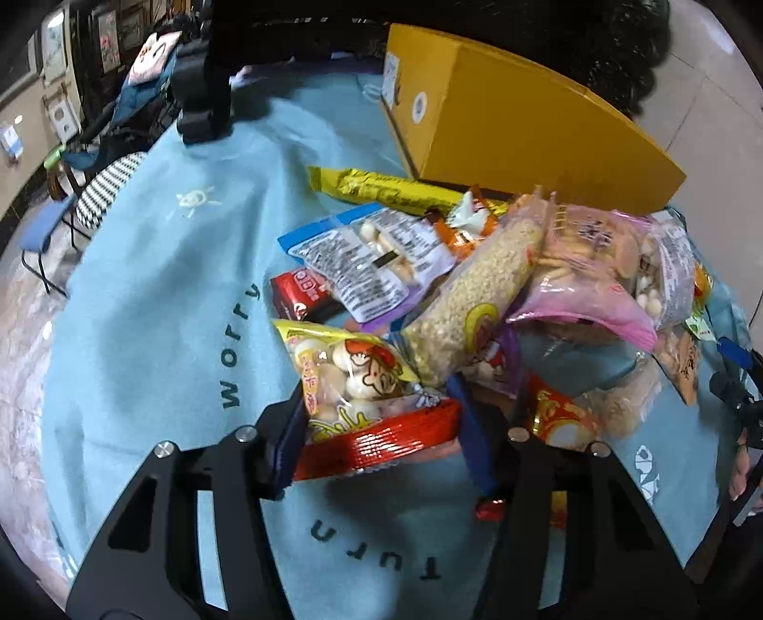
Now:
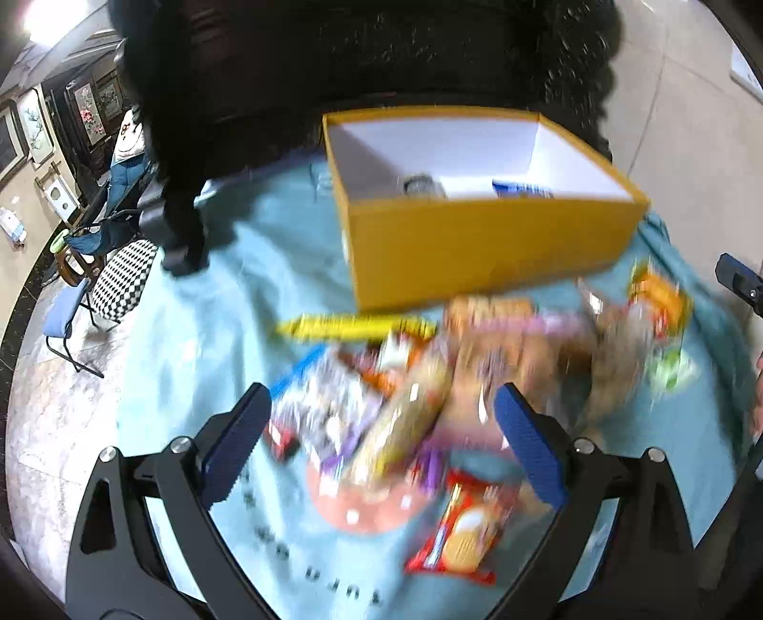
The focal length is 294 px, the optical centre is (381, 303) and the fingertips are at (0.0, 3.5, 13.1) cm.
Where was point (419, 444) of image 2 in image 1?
[512, 306]
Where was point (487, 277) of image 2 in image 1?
[554, 182]
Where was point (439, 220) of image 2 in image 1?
[538, 91]
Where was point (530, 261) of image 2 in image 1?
[592, 182]
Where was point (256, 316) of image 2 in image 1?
[288, 169]
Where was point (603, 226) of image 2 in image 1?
[655, 178]
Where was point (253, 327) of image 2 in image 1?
[283, 179]
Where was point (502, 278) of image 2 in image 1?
[566, 190]
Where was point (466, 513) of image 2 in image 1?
[560, 423]
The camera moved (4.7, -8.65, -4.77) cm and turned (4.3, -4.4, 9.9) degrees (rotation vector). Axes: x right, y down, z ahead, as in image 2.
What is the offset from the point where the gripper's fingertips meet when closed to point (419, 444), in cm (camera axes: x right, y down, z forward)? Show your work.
In image 1: (512, 306)
Lens distortion: too large to triangulate
Depth by eye ≈ 16.9 cm
Right of the camera ≈ 2.4 cm
Down from the camera ≈ 8.9 cm
From the fingertips = (right, down, depth) − fingertips = (2.4, 8.9, 16.9) − (0.0, 3.5, 13.1) = (2.4, 5.4, 3.8) cm
Between the fingers? no
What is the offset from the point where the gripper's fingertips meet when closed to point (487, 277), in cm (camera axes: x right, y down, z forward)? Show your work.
In image 1: (554, 182)
Lens distortion: too large to triangulate
Depth by eye ≈ 24.4 cm
Right of the camera ≈ 9.2 cm
Down from the camera ≈ -2.2 cm
From the fingertips = (right, down, depth) − fingertips = (9.2, -2.2, 24.4) − (0.0, 3.5, 13.1) = (9.2, -5.7, 11.3) cm
Between the fingers? no
